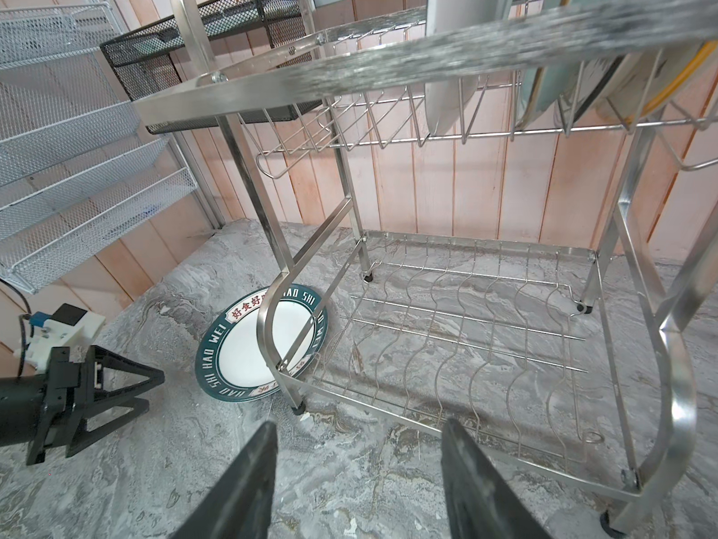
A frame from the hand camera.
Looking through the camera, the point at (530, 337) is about 39 cm away.
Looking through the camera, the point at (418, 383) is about 37 cm away.
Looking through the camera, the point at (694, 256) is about 17 cm away.
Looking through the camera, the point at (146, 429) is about 41 cm away.
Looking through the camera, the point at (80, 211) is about 54 cm away.
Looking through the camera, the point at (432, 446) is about 32 cm away.
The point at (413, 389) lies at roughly 37 cm from the camera.
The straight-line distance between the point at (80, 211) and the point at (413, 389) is 64 cm.
